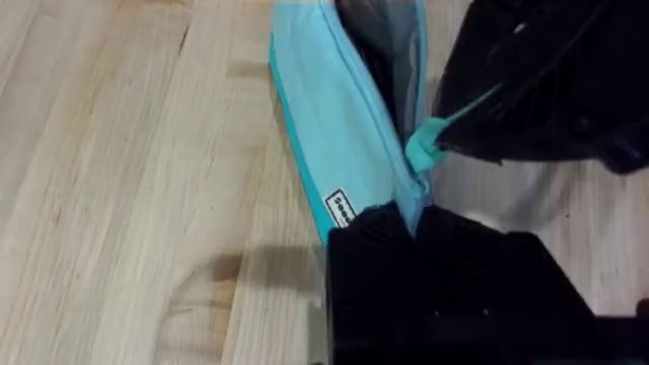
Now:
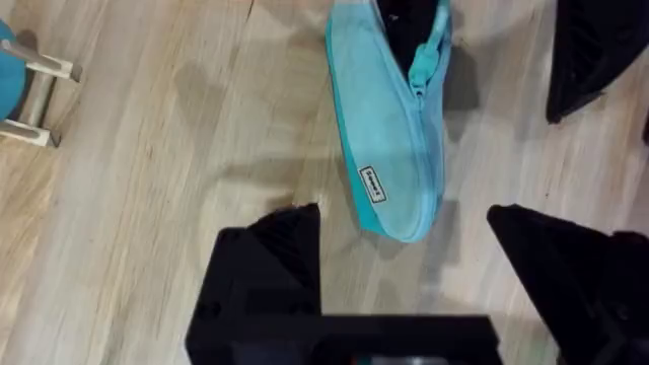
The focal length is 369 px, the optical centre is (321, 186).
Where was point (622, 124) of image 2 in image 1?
hidden
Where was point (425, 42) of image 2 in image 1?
moved
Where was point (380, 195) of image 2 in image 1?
hidden
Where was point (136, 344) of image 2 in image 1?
out of view
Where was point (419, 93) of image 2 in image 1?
moved
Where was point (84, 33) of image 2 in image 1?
out of view
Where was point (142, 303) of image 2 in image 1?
out of view
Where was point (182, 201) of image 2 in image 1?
[95, 274]
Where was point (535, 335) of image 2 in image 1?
out of view
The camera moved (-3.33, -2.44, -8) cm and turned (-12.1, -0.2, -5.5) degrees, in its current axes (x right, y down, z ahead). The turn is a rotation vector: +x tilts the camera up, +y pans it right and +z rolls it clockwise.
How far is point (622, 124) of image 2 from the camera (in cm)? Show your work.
In image 1: hidden, so can't triangulate
Depth: about 36.5 cm
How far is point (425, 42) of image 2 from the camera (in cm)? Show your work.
In image 1: it moved, so can't triangulate
Depth: about 27.2 cm
